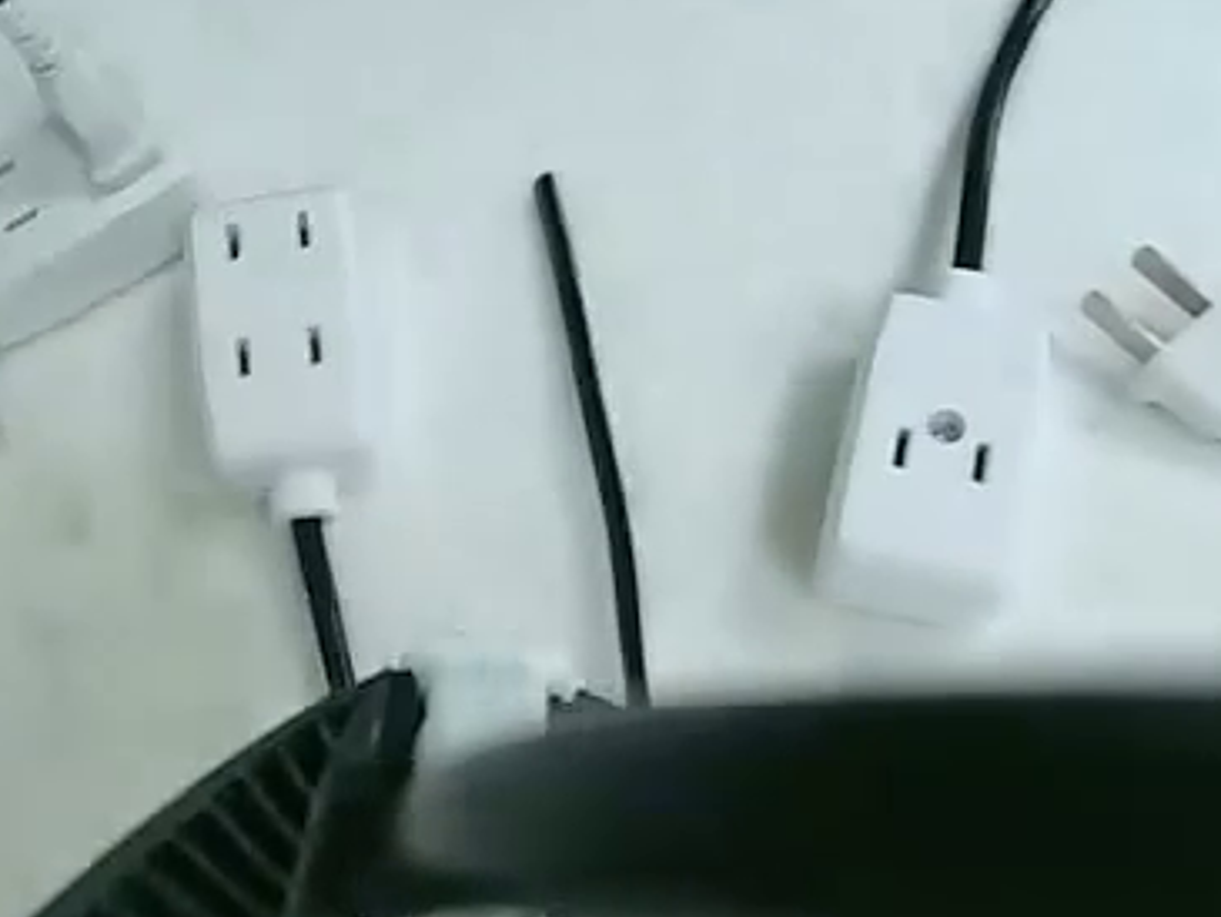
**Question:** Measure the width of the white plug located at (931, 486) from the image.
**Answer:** Approximately 3 cm.

